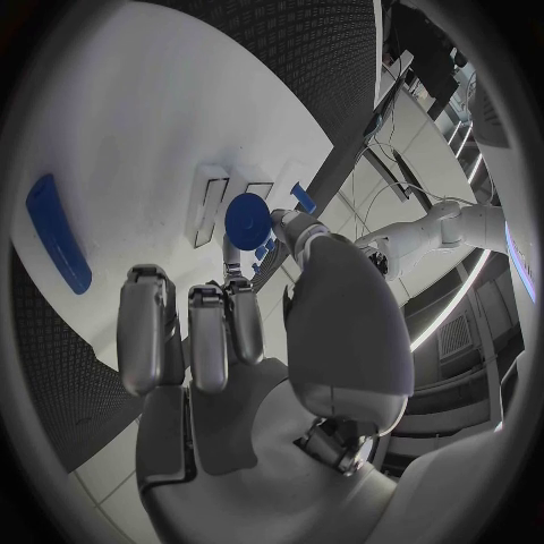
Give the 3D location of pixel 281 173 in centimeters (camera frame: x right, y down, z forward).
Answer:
(1.7, -9.6, 17.2)

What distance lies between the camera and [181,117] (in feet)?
0.177

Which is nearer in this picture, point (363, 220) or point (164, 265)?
point (164, 265)

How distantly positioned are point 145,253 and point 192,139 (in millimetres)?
70

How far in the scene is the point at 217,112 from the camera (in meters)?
0.066

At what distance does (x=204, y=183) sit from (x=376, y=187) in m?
1.439

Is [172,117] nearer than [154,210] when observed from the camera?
Yes

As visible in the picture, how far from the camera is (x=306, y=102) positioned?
0.112 m

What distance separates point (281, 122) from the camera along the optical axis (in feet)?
0.358

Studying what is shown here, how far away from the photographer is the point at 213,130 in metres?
0.073

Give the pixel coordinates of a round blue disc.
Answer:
[245,217]

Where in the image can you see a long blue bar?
[57,232]

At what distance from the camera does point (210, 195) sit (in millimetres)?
93

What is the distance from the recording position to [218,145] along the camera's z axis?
0.274ft

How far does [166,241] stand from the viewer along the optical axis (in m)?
0.102

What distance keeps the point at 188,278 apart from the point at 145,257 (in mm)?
73

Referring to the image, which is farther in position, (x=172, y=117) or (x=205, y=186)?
(x=205, y=186)

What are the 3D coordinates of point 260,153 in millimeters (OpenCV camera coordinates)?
(-7, -83, 119)

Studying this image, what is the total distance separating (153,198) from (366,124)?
58.5 centimetres
